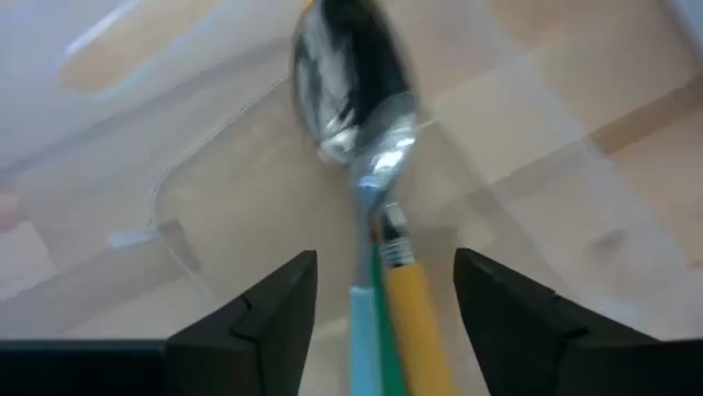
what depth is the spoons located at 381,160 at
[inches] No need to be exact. 5 inches
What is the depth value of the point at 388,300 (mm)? 131 millimetres
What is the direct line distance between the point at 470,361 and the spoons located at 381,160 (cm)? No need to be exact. 10 centimetres
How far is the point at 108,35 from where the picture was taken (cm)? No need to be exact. 14 centimetres
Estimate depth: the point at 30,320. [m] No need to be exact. 0.14 metres
